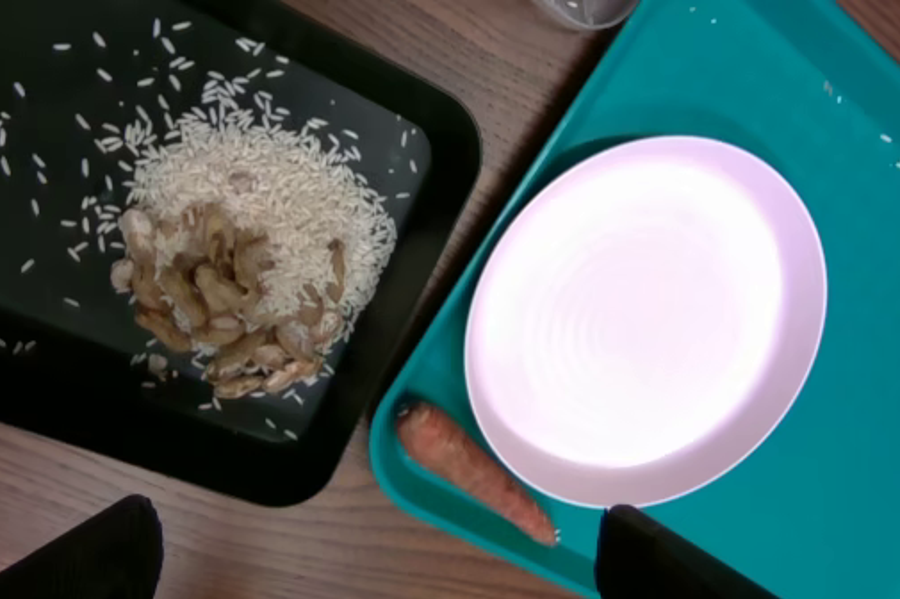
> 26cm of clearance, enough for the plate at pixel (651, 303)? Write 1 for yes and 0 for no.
1
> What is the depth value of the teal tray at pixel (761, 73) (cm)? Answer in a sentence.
The range from the camera to the teal tray at pixel (761, 73) is 27.0cm.
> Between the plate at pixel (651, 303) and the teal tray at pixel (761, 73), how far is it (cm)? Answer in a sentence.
The segment joining the teal tray at pixel (761, 73) and the plate at pixel (651, 303) has a length of 11.8cm.
